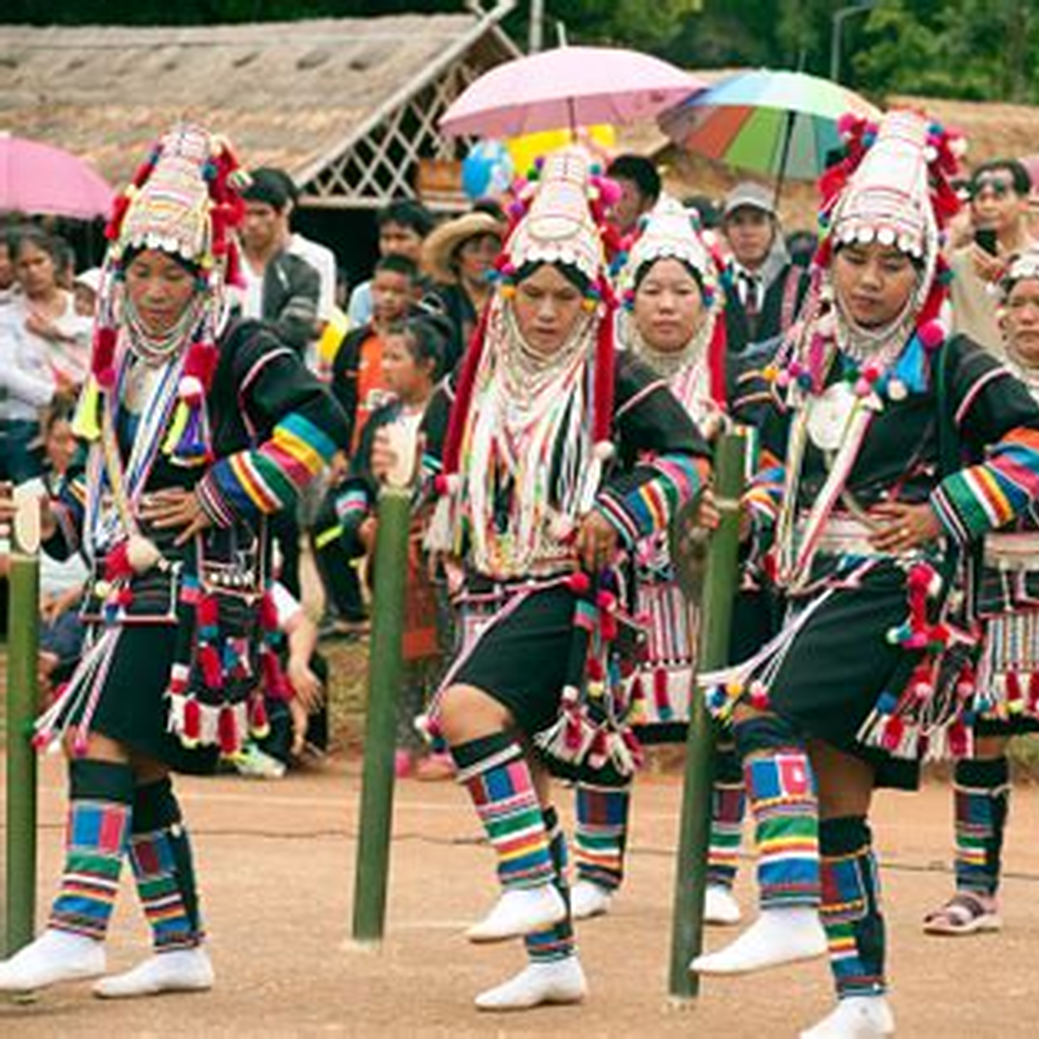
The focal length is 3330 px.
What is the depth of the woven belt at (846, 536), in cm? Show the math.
Endpoints: (814, 550), (888, 553)
Actual span ≈ 17.6 cm
Span in the image = √((888 - 814)² + (553 - 550)²) = 74 px
Depth = focal length × actual span / span in the image = 3330 × 17.6 / 74 = 792.0 cm
